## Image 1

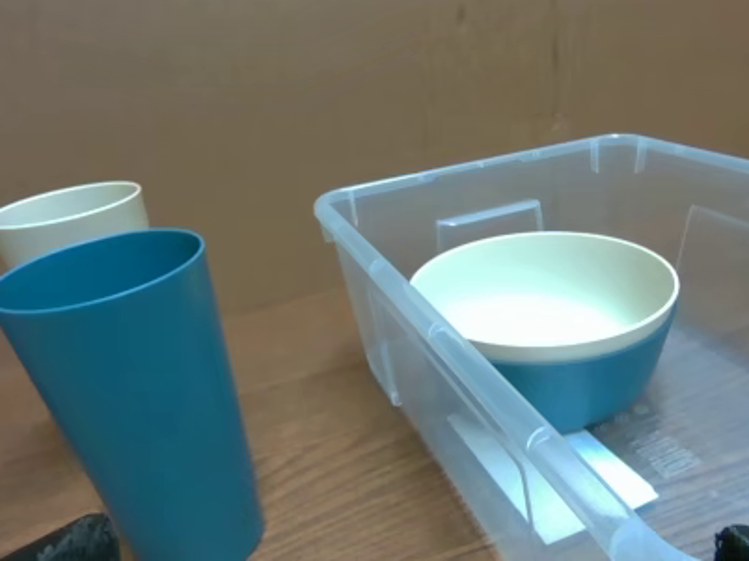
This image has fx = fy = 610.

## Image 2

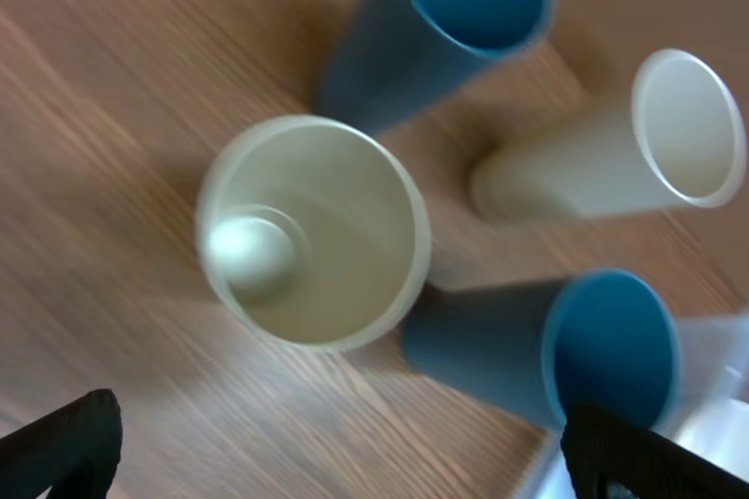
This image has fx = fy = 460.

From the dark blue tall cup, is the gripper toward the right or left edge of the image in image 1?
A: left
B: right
B
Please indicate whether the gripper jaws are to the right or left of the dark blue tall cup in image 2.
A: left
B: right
A
